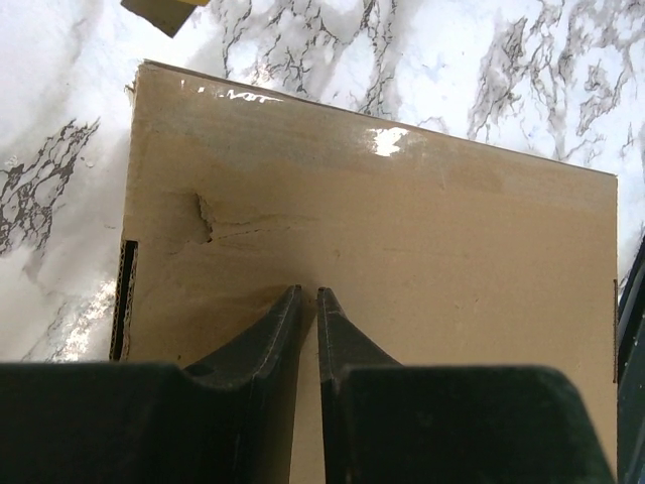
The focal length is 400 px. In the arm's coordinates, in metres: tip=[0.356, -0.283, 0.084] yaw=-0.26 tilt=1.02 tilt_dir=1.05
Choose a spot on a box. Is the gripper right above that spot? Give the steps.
Box: at (467, 252)
Going straight down, the gripper lands at: (304, 296)
Offset right in the image ≈ 0.080 m
Offset up in the image ≈ 0.019 m
Image right, in the arm's axes = (cos(yaw), sin(yaw)) = (cos(-0.26), sin(-0.26)) = (0.966, -0.257)
Image up, in the arm's axes = (-sin(yaw), cos(yaw)) = (0.257, 0.966)
Move = offset right × image right + offset up × image up = 0.080 × (0.966, -0.257) + 0.019 × (0.257, 0.966) = (0.082, -0.002) m
Goal = tip + move = (0.356, -0.283) + (0.082, -0.002) = (0.438, -0.285) m
Length of the move = √(0.082² + (-0.002)²) = 0.082 m
Lined up (within 0.02 m)? 0.082 ≥ 0.02, so no
